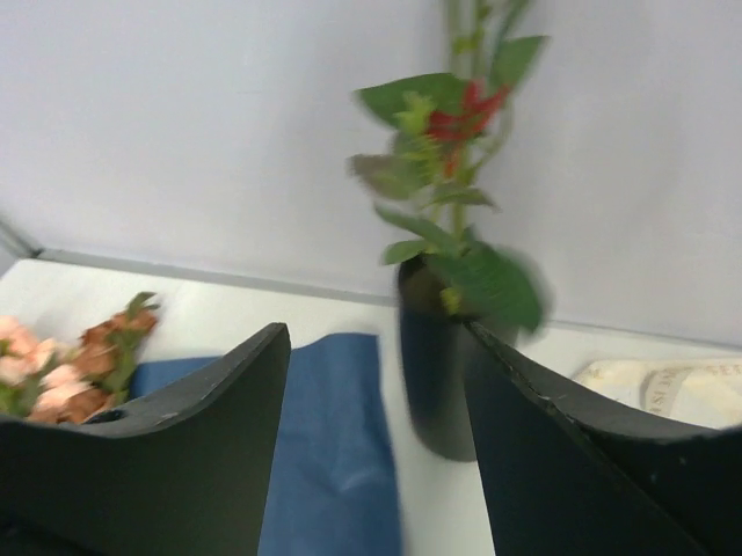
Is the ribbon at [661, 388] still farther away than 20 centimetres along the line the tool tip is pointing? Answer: No
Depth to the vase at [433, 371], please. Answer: 30.4 centimetres
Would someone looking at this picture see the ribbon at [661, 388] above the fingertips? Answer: No
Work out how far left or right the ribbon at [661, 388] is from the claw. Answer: 26.1 centimetres right
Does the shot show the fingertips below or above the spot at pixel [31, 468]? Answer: Above
